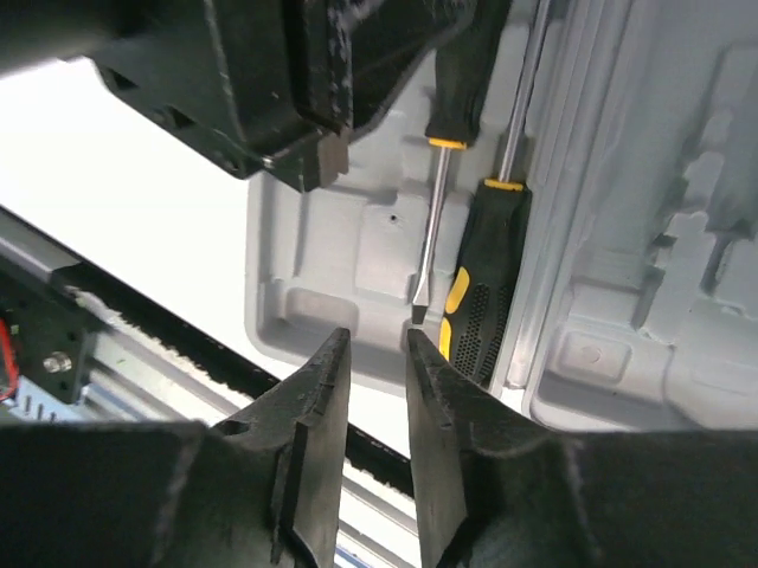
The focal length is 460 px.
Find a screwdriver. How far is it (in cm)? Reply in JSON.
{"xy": [477, 307], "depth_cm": 17.9}
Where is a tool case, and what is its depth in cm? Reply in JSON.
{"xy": [633, 328], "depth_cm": 18.1}
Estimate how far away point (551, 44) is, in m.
0.150
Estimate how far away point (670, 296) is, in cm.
16.9
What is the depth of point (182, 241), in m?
0.243
